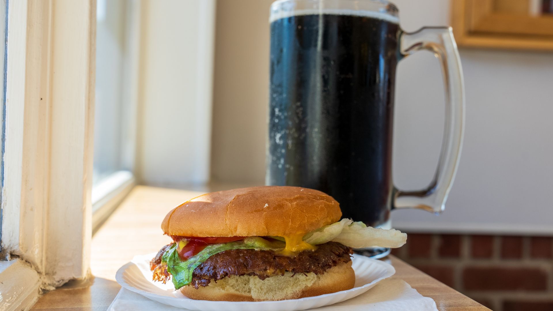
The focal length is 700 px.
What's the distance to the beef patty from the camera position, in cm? 39.6 centimeters
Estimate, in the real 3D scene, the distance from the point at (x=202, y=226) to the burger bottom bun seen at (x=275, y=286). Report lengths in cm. 5.4 centimeters
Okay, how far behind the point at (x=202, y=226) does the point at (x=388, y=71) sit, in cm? 12.7 centimeters
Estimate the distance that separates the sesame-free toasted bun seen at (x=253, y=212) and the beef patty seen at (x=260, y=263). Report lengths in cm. 2.9 centimeters
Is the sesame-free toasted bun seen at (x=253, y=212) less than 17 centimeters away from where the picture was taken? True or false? false
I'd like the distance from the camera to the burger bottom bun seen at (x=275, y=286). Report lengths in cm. 39.3 centimeters
